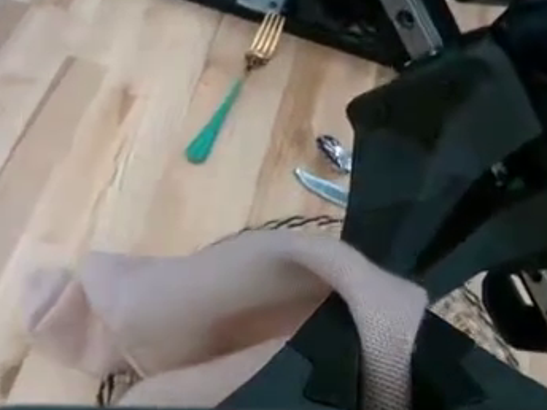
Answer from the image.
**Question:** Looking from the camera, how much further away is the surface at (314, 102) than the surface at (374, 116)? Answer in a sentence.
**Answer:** The depth of the surface at (314, 102) exceeds that of the surface at (374, 116) by 41.8 centimetres.

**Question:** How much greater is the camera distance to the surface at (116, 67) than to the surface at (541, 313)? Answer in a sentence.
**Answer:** From the viewpoint, the surface at (116, 67) is farther than the surface at (541, 313) by approximately 35.9 centimetres.

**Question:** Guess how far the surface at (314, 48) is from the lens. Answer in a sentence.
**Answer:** The surface at (314, 48) appears at a camera distance of 62.0 centimetres.

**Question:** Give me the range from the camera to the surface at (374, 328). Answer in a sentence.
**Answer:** The camera depth at the surface at (374, 328) is 7.9 centimetres.

